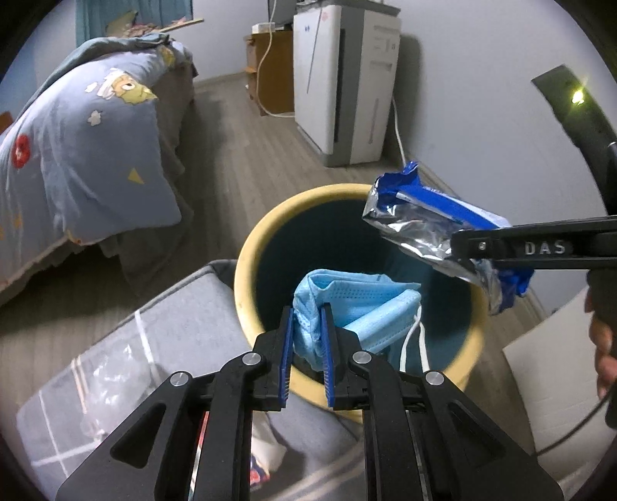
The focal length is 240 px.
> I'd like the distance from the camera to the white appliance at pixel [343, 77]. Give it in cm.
Looks like 53.4 cm.
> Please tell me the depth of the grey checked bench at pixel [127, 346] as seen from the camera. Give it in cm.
18.5 cm.
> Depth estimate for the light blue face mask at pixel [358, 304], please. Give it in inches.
It's roughly 5.0 in from the lens.
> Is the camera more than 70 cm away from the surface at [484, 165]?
no
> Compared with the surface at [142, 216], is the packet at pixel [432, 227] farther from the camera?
no
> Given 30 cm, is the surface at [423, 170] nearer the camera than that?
no
